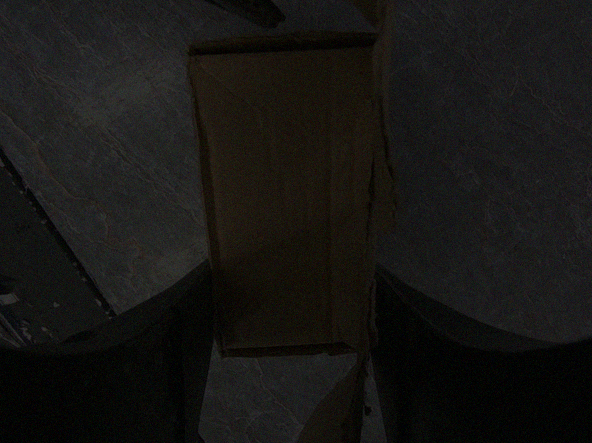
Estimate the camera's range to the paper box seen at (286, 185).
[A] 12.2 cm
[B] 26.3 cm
[A] 12.2 cm
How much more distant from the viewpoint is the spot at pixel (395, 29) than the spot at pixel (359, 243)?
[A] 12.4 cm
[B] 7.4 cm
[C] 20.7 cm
[B] 7.4 cm
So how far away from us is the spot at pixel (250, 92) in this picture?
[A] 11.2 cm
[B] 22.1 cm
[A] 11.2 cm
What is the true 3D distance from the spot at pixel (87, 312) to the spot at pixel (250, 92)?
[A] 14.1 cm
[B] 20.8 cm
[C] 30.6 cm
[B] 20.8 cm
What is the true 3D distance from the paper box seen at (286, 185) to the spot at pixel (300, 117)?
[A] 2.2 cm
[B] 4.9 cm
[A] 2.2 cm
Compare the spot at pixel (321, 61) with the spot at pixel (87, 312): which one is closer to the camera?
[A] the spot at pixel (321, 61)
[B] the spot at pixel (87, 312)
[A] the spot at pixel (321, 61)
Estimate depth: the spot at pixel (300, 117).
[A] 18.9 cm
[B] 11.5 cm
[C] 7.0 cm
[B] 11.5 cm
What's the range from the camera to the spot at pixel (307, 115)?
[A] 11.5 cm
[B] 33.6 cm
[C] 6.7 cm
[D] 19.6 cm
[A] 11.5 cm
